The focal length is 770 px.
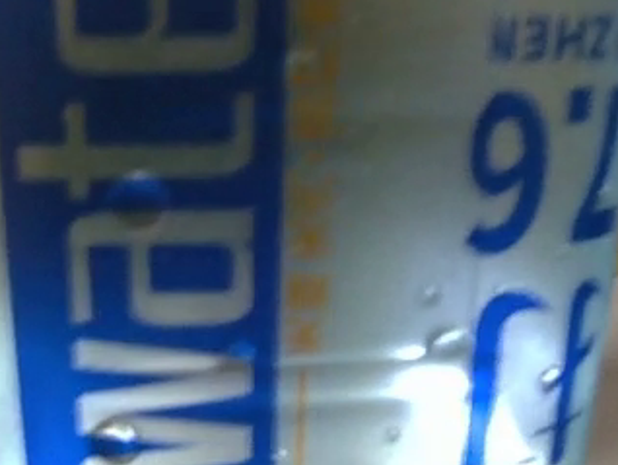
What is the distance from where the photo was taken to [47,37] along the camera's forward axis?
0.137 feet

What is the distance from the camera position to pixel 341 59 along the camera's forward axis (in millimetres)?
43

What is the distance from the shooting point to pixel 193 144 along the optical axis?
42 mm

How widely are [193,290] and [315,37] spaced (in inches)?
0.61

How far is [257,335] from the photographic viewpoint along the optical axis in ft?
0.148

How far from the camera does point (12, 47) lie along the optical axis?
1.64 inches

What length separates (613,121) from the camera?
0.054 m

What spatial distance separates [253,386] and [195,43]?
2.0 cm

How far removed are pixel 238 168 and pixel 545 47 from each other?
0.021 m

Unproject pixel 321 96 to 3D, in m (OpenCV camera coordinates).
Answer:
(0.001, -0.007, 0.043)

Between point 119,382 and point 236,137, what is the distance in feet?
0.053

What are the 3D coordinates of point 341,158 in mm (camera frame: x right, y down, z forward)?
(2, -4, 44)

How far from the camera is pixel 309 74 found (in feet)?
0.139

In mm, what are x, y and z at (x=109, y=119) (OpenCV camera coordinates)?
(-11, -6, 42)

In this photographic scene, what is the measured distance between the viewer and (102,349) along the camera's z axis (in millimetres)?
44

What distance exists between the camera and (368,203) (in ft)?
0.147

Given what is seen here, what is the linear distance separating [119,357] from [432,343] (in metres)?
0.019
